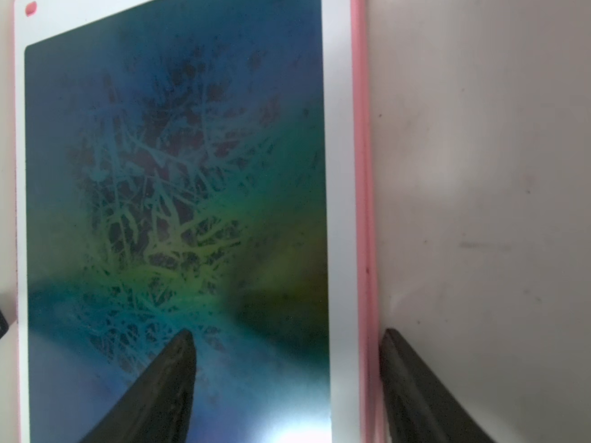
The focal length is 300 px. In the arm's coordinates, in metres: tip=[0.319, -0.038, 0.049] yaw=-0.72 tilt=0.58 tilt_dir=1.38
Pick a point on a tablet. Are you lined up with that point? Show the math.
Tablet: at (193, 142)
Going straight down, the gripper lands at: (296, 344)
Error right in the picture ≈ -0.039 m
Error up in the picture ≈ 0.066 m
Picture right, in the arm's axes = (cos(yaw), sin(yaw)) = (cos(-0.72), sin(-0.72)) = (0.752, -0.659)
Picture up, in the arm's axes = (-sin(yaw), cos(yaw)) = (0.659, 0.752)
Move = error right * picture right + error up * picture up = -0.039 * (0.752, -0.659) + 0.066 * (0.659, 0.752) = (0.014, 0.075) m
Goal = tip + move = (0.319, -0.038) + (0.014, 0.075) = (0.333, 0.037) m
Length of the move = sqrt(0.014^2 + 0.075^2) = 0.076 m
Lined up (within 0.02 m)? 0.076 >= 0.02, so no
